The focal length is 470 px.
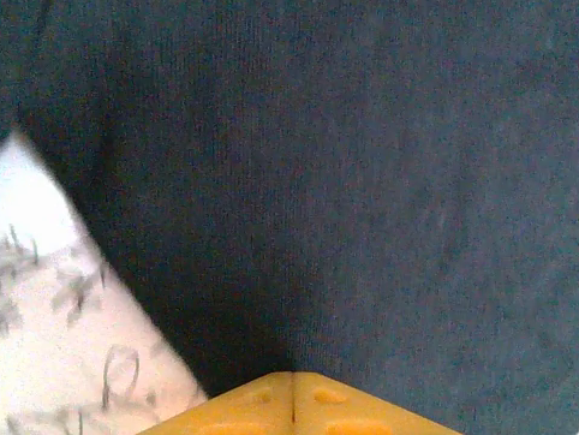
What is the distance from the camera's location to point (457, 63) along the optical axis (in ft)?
0.30

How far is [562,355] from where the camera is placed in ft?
0.40

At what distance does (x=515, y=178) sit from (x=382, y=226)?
3.5 centimetres

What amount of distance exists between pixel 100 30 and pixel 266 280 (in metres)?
0.05

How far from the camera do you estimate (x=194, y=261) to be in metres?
0.08

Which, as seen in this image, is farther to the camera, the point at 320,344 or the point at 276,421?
the point at 320,344

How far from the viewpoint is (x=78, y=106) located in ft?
0.23

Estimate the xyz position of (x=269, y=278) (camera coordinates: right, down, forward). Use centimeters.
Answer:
(-0.4, 1.1, 8.8)

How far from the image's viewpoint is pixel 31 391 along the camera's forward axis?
0.08 m

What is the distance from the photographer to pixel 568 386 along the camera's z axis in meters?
0.13

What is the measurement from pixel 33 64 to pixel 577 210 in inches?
4.72

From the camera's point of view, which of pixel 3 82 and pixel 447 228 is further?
pixel 447 228

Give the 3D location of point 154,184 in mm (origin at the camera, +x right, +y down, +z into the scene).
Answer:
(-22, -5, 76)

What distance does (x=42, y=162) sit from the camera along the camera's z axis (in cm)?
6.9

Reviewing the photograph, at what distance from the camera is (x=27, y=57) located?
0.07m

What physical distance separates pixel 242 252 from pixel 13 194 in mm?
38

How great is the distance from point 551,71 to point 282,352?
0.273 ft

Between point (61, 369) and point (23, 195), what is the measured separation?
3.0 cm

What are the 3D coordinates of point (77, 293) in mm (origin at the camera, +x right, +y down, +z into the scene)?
(-35, 12, 75)

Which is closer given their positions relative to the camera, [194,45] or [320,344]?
[194,45]

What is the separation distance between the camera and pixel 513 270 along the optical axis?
11.2cm
